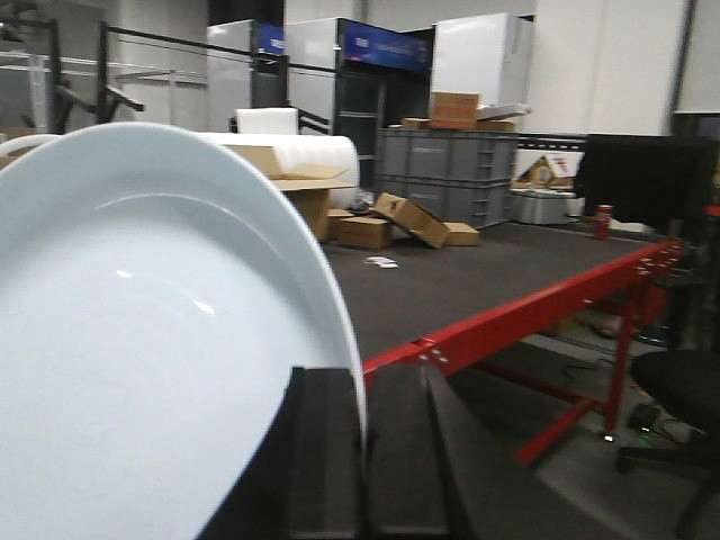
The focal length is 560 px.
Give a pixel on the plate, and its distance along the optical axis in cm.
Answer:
(147, 360), 17.2 cm

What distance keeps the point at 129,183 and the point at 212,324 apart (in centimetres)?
5.5

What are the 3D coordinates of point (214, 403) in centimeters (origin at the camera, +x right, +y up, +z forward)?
(-4.3, -4.6, 16.6)

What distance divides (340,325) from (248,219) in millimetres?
48

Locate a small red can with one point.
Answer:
[604,221]

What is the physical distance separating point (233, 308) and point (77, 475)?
67 mm

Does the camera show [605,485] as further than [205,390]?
Yes

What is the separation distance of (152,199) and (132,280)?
1.06 inches

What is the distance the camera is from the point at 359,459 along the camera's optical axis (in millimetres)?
89

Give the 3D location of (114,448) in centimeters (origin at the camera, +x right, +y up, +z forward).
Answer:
(-7.4, -6.0, 16.8)

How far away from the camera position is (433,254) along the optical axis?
1388 millimetres

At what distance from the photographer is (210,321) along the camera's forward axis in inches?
6.73

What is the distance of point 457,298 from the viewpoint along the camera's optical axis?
3.498 feet

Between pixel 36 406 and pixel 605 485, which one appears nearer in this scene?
pixel 36 406

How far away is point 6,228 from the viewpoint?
189mm

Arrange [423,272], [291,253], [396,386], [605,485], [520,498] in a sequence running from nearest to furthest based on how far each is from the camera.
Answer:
[520,498]
[396,386]
[291,253]
[423,272]
[605,485]

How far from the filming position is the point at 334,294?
139 mm

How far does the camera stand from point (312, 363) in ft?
0.519

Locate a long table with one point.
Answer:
(529, 309)

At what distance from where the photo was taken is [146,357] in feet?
0.565
